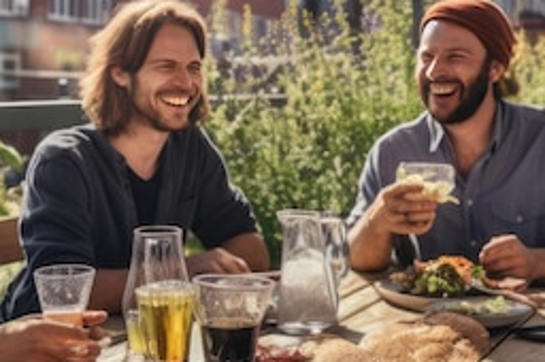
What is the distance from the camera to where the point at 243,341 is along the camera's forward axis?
1.75 meters

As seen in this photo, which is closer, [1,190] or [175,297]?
[175,297]

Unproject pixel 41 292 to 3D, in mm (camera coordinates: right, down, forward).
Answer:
(-377, 181, 1695)

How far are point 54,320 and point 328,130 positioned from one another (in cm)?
322

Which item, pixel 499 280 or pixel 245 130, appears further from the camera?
pixel 245 130

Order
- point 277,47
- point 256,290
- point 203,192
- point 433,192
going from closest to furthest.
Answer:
point 256,290 → point 433,192 → point 203,192 → point 277,47

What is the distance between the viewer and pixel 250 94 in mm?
5074

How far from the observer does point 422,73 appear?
10.2ft

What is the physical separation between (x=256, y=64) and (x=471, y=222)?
2.53 metres

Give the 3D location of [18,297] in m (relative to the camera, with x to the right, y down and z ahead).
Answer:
(-0.62, 0.28, 2.51)

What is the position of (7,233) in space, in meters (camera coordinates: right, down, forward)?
(-0.69, 0.13, 2.68)

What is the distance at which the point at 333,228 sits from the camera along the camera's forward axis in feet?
6.62

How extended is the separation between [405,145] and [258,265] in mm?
643

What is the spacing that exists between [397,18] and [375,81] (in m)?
0.46

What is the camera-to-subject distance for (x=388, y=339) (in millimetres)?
1854

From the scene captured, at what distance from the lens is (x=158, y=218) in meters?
2.82

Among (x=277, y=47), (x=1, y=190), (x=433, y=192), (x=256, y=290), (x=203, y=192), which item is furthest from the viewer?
(x=277, y=47)

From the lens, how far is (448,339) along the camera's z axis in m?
1.88

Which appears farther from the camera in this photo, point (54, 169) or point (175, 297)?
point (54, 169)

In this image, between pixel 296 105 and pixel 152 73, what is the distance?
2.20m

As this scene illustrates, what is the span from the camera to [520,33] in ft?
15.4

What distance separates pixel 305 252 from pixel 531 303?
1.99 ft

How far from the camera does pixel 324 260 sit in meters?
2.04
